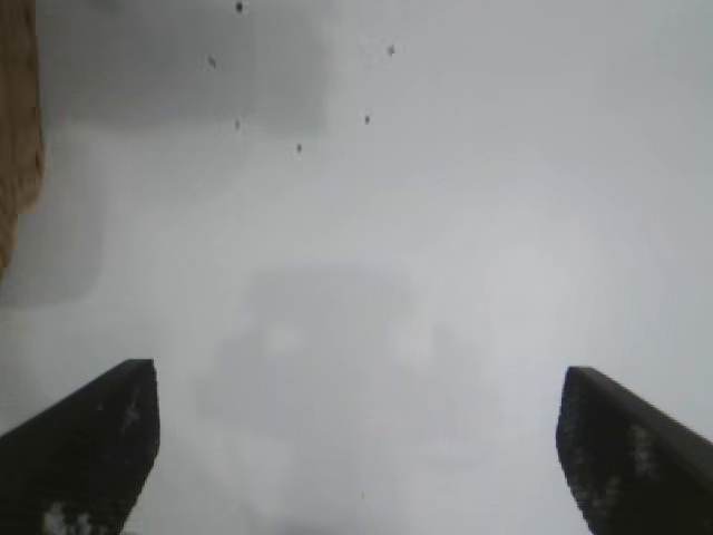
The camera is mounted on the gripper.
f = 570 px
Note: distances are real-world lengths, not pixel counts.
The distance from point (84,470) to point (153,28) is 9.6 inches.
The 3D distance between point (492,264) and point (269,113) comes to 5.7 inches.
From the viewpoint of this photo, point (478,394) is 13.2 inches away.
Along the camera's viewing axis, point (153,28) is 11.1 inches out.
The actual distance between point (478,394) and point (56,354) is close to 9.6 inches.
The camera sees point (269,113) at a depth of 11.5 inches.
